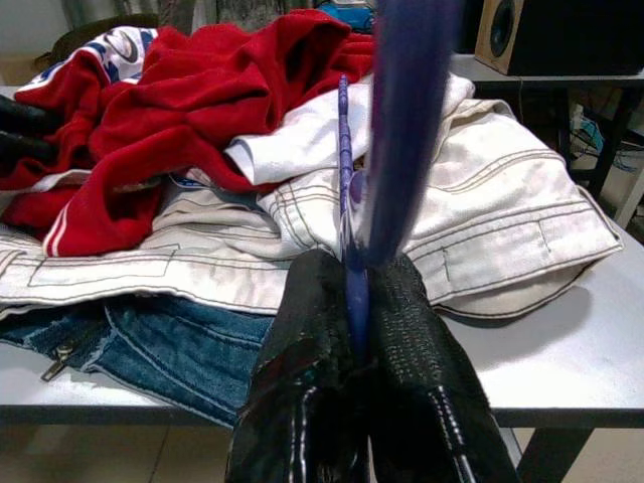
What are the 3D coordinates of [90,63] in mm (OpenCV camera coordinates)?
(-163, -124, 282)

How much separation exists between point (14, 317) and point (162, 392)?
0.11 metres

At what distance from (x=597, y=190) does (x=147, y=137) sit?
1.07 meters

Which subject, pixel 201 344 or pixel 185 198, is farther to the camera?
pixel 185 198

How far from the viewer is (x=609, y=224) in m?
0.21

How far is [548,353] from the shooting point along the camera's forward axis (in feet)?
0.71

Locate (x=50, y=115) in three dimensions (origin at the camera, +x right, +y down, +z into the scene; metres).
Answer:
(-0.186, -0.085, 0.276)

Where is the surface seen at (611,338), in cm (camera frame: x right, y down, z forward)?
(16.5, 5.6, 22.8)

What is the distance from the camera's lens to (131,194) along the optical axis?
26.5 cm

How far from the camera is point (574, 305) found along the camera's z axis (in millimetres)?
244

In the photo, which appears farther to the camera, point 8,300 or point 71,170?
point 71,170

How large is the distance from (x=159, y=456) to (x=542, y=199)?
3.018 feet

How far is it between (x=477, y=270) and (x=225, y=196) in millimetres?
160

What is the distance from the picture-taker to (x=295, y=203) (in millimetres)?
210

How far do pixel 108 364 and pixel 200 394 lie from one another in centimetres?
5.5

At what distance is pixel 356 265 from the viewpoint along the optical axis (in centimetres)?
7.3

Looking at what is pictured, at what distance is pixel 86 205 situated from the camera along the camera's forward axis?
0.763 feet

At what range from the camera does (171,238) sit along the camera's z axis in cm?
25.3

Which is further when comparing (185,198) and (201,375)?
(185,198)

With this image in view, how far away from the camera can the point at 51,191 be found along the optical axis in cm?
26.4

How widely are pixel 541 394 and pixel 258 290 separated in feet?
0.51
